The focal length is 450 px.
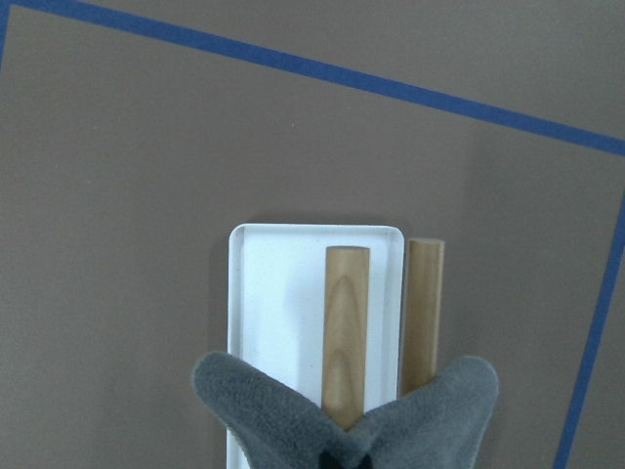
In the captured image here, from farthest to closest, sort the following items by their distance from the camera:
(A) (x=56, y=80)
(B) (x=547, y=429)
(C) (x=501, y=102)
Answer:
(B) (x=547, y=429)
(C) (x=501, y=102)
(A) (x=56, y=80)

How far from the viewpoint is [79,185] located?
261 mm

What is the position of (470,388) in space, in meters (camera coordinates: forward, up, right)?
(0.160, -0.053, 0.055)

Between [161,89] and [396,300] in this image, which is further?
[396,300]

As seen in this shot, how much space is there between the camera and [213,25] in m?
0.261

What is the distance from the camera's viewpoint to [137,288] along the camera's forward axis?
10.68 inches

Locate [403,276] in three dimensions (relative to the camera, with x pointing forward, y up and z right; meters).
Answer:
(0.292, -0.025, 0.058)

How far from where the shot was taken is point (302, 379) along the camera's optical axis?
0.950 feet

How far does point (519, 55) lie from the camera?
287 millimetres

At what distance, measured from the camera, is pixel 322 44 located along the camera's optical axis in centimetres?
27.0

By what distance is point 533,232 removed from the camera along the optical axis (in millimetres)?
302

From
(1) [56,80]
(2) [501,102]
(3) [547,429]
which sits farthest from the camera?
(3) [547,429]

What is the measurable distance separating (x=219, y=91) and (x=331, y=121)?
6.9 centimetres

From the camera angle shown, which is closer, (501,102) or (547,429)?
(501,102)

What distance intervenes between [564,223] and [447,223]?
8.3 cm

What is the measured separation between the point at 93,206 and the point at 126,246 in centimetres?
2.9

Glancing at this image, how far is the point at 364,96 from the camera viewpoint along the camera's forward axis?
27.7cm

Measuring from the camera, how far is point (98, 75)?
0.256 meters

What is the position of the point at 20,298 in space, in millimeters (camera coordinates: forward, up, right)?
(263, -36, -170)

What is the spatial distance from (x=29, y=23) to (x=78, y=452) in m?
0.251

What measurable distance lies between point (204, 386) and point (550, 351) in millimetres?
259

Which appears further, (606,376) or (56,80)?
(606,376)

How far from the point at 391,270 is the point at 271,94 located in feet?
0.428
